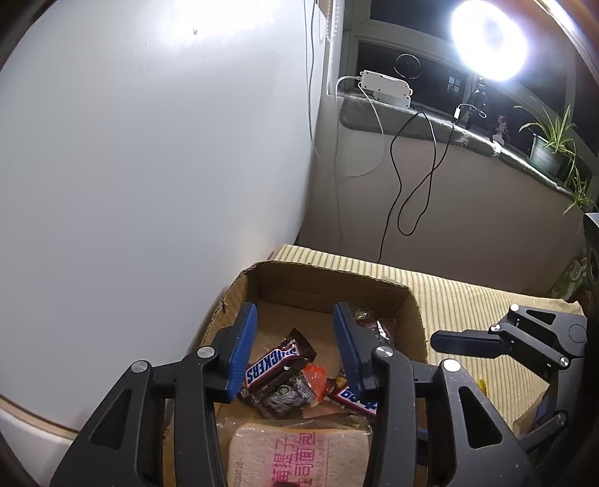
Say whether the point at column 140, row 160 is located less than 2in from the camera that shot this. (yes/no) no
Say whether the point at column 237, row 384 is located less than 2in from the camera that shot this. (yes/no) no
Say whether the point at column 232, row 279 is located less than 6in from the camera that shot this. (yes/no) no
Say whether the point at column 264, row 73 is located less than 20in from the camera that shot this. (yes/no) yes
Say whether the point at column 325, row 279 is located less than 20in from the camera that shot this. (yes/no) yes
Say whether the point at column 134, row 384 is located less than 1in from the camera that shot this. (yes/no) no
